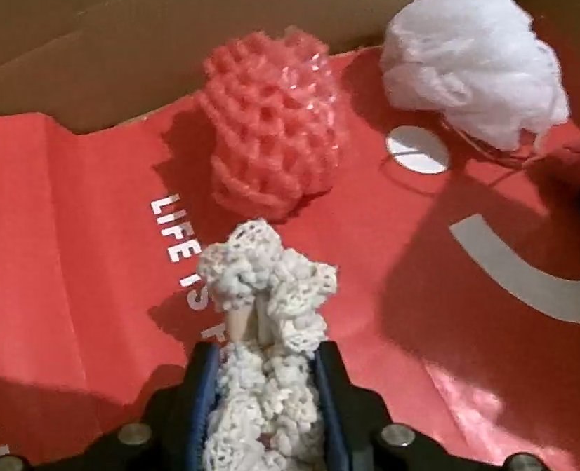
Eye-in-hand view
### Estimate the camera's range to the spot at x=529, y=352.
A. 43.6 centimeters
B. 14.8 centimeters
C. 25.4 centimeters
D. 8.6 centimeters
B

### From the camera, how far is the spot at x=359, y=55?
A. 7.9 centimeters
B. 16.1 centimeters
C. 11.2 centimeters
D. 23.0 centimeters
D

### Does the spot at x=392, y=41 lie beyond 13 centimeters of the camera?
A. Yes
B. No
A

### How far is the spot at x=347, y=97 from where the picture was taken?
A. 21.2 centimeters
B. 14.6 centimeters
A

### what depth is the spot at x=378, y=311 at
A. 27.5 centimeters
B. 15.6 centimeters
B

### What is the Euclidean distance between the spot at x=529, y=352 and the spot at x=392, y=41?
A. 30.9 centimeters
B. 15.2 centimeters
B

